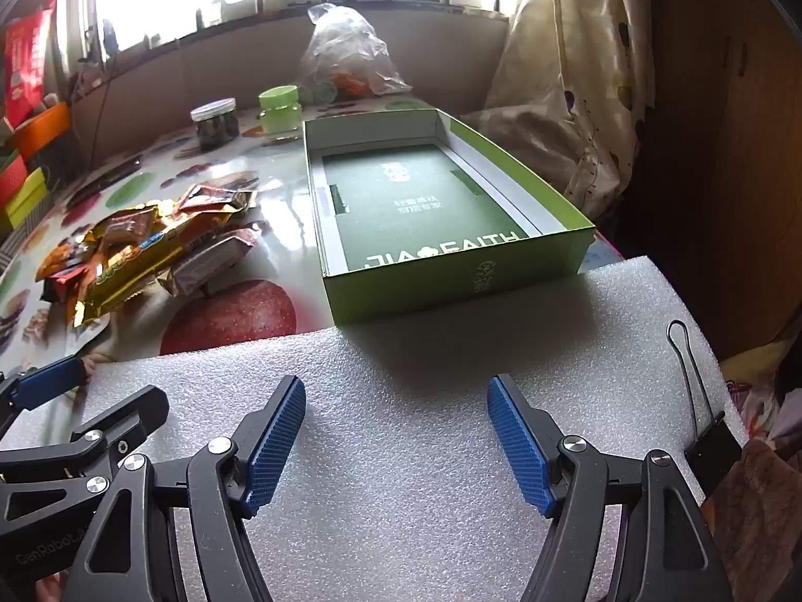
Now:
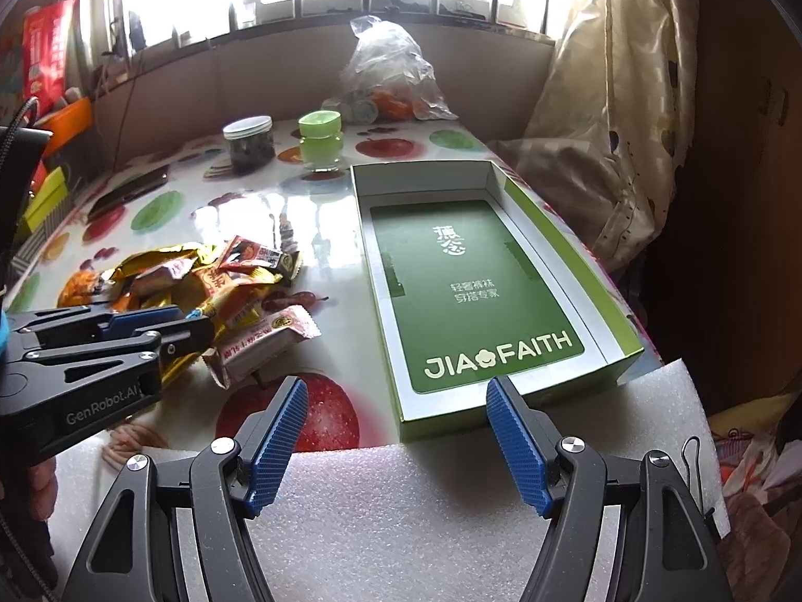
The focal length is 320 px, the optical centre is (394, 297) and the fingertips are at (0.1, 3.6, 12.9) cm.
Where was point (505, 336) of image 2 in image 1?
[449, 236]
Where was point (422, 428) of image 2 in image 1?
[354, 294]
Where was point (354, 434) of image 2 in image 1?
[291, 326]
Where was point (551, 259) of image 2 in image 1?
[498, 179]
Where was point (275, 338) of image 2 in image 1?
[222, 249]
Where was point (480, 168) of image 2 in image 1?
[428, 117]
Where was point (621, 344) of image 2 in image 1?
[566, 225]
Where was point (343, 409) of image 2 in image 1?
[282, 305]
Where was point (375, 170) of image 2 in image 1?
[325, 122]
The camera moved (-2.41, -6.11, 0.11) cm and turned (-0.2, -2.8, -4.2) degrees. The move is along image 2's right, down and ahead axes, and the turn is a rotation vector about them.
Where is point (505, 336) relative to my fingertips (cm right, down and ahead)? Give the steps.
In image 1: (449, 236)
Lens distortion: small
Corrected for the turn = (449, 236) rotated by (0.2, 2.8, 4.2) degrees = (470, 239)
Shift in y = 239 − 336 = -97 px
Pixels from centre = 239 − 297 = -58 px
Depth = (focal length × move down − pixels from centre × move ahead) / shift = (320 × (-6.11) − (-58) × 0.11) / (-97) = (-1955.2 − (-6.38)) / (-97) = -1948.82 / (-97) = 20.1 cm
Right of the camera ≈ 7.3 cm
Down from the camera ≈ 2.6 cm
Offset = (right, down, depth) − fingertips = (7.3, 2.6, 20.1) − (0.1, 3.6, 12.9) = (7.2, -1.0, 7.2) cm
Between the fingers? no
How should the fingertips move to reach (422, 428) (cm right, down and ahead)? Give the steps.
In image 1: (354, 294)
Lens distortion: small
Corrected for the turn = (354, 294) rotated by (0.2, 2.8, 4.2) degrees = (370, 291)
Shift in y = 291 − 428 = -137 px
Pixels from centre = 291 − 297 = -6 px
Depth = (focal length × move down − pixels from centre × move ahead) / shift = (320 × (-6.11) − (-6) × 0.11) / (-137) = (-1955.2 − (-0.66)) / (-137) = -1954.54 / (-137) = 14.3 cm
Right of the camera ≈ 1.3 cm
Down from the camera ≈ 6.2 cm
Offset = (right, down, depth) − fingertips = (1.3, 6.2, 14.3) − (0.1, 3.6, 12.9) = (1.2, 2.6, 1.4) cm
Between the fingers? no
